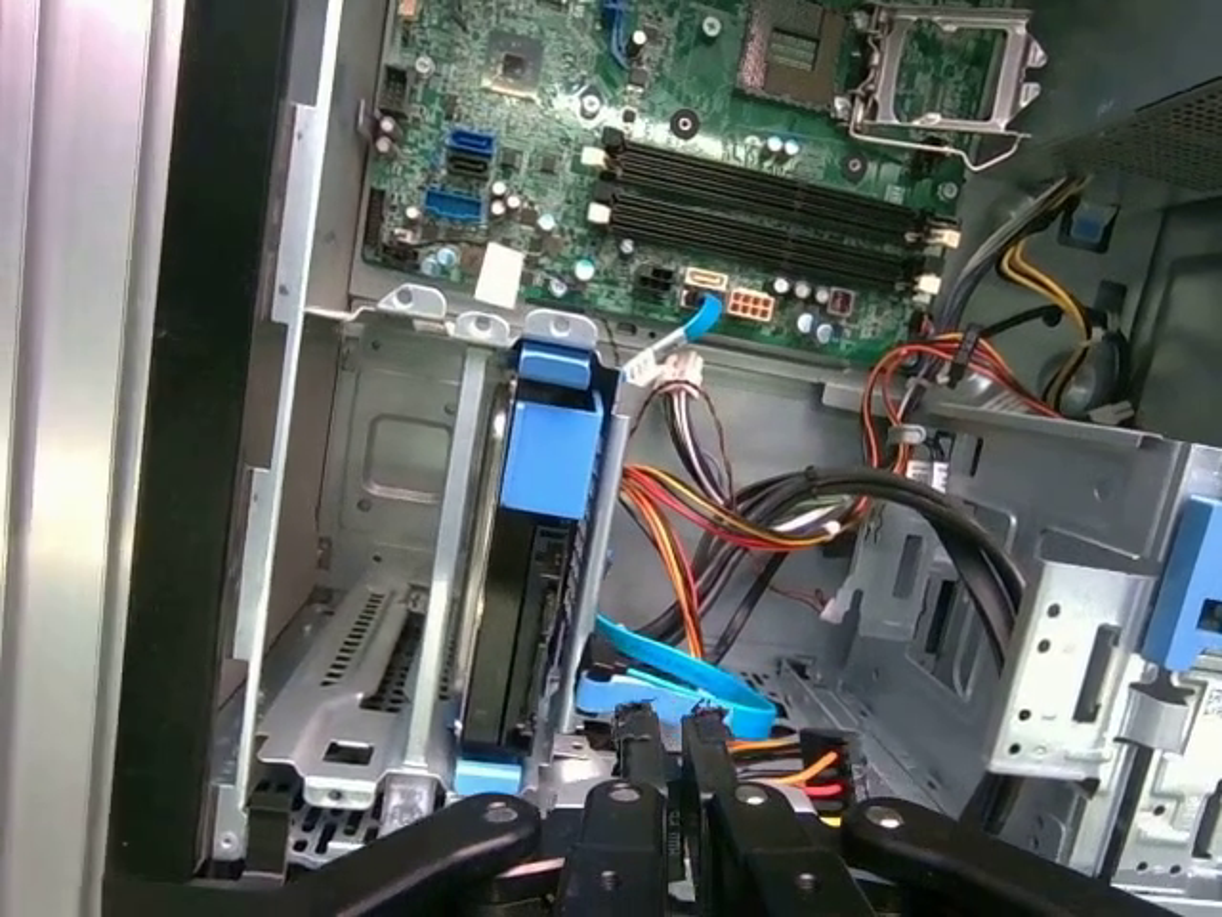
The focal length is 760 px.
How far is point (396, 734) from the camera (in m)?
0.216
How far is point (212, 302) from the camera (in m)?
0.156
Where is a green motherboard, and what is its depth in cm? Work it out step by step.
Position in the image: (652, 151)
Edges: (379, 97), (956, 200)
Apparent size = sqrt((956 - 379)**2 + (200 - 97)**2) = 586 px
Actual size ~ 25.2 cm
Distance = focal length * actual size / apparent size = 760 * 25.2 / 586 = 32.7 cm
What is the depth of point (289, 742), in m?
0.200
